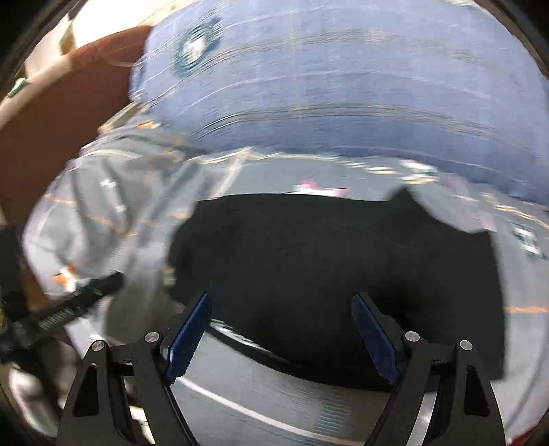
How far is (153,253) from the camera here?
0.829 ft

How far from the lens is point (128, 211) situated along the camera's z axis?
0.343m

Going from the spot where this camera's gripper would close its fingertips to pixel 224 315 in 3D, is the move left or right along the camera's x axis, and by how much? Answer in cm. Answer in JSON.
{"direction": "left", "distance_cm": 5.5}

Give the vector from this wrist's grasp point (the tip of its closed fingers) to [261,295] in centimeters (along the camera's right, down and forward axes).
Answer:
(-1.8, 2.0, 6.3)

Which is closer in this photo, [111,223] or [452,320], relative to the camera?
[452,320]

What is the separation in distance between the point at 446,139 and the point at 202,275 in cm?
47.0

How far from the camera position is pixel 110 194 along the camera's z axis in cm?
32.2

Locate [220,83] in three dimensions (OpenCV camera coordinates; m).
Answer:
(-0.130, -0.332, 0.362)

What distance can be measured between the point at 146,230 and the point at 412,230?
38.2 centimetres

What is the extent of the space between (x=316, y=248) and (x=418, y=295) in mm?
108

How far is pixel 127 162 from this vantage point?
0.357 m

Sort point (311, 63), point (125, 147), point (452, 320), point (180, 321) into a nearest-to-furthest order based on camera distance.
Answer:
point (180, 321) → point (452, 320) → point (311, 63) → point (125, 147)

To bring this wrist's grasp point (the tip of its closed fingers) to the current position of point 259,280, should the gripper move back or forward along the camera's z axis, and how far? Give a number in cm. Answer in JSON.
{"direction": "forward", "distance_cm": 7.0}

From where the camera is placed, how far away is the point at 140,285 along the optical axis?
0.223 meters

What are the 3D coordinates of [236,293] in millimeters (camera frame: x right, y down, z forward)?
(-41, 56, 196)

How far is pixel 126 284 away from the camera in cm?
22.8

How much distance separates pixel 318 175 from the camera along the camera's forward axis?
0.336 m

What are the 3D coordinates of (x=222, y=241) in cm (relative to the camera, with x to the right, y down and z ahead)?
(-6.3, 0.6, 22.7)

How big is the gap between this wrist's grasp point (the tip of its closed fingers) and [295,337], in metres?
0.069

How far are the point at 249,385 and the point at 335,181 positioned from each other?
0.296 meters

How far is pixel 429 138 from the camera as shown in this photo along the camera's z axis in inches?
11.76

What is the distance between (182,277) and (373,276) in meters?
0.198

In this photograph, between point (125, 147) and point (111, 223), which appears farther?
point (125, 147)

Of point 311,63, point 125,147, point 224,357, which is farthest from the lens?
point 125,147

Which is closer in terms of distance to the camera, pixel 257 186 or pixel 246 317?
pixel 246 317

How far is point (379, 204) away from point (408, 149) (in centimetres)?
22.1

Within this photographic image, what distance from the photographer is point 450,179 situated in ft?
0.965
